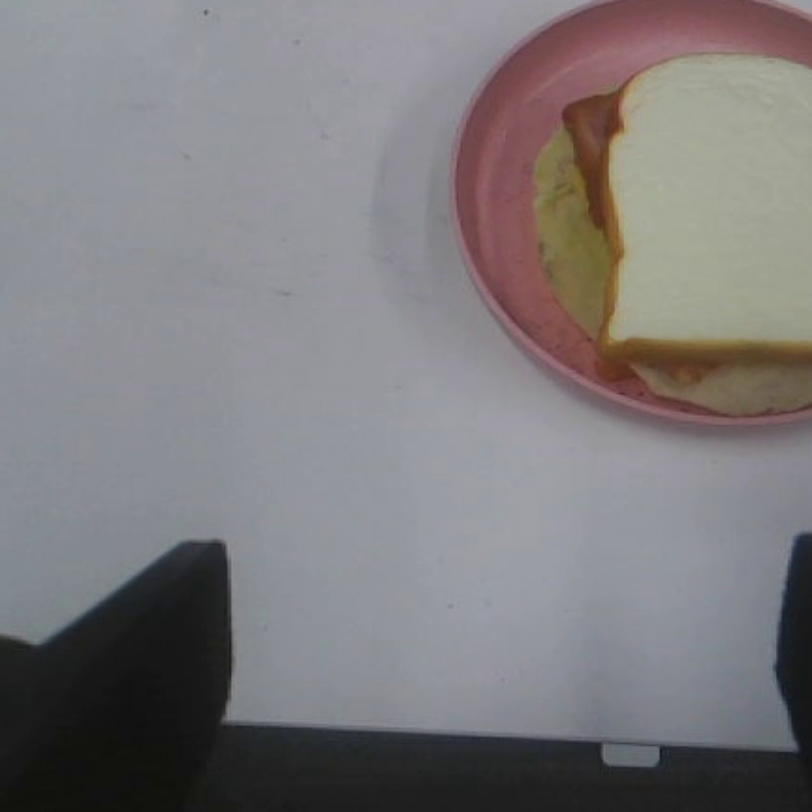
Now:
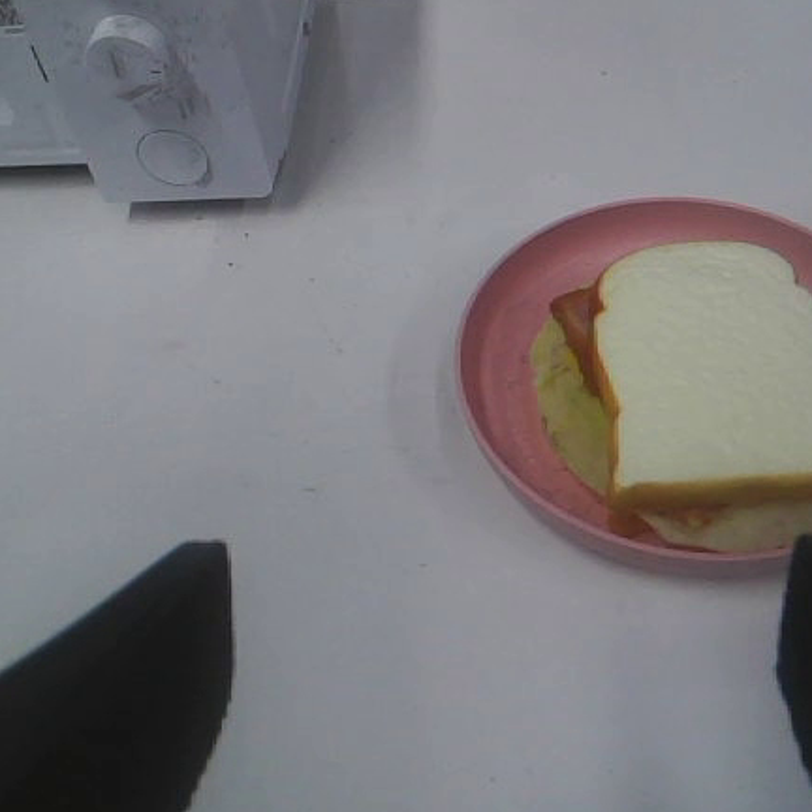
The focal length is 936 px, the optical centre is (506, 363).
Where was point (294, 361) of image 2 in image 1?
[273, 143]
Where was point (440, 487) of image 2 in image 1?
[423, 305]
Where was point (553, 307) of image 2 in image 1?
[566, 115]
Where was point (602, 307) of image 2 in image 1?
[621, 126]
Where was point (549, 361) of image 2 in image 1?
[554, 179]
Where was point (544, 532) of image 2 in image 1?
[527, 366]
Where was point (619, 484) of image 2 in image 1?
[612, 336]
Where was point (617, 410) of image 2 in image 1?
[621, 252]
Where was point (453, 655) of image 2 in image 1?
[422, 483]
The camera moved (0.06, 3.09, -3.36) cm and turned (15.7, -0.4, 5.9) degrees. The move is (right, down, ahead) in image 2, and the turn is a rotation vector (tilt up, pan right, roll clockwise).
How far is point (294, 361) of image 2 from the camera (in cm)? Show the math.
In image 1: (273, 143)
Lens distortion: small
With the camera's turn undone = (273, 143) rotated by (-15.7, 0.4, -5.9) degrees = (277, 427)
Disparity in y = 427 − 361 = 66 px
Pixels from centre = 427 − 363 = 64 px
Depth = (focal length × move down − pixels from centre × move ahead) / disparity = (936 × 3.09 − 64 × (-3.36)) / 66 = (2892.24 − (-215.04)) / 66 = 3107.28 / 66 = 47.1 cm
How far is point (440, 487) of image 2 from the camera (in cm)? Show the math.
In image 1: (423, 305)
Lens distortion: small
With the camera's turn undone = (423, 305) rotated by (-15.7, 0.4, -5.9) degrees = (436, 573)
Disparity in y = 573 − 487 = 86 px
Pixels from centre = 573 − 363 = 210 px
Depth = (focal length × move down − pixels from centre × move ahead) / disparity = (936 × 3.09 − 210 × (-3.36)) / 86 = (2892.24 − (-705.6)) / 86 = 3597.84 / 86 = 41.8 cm
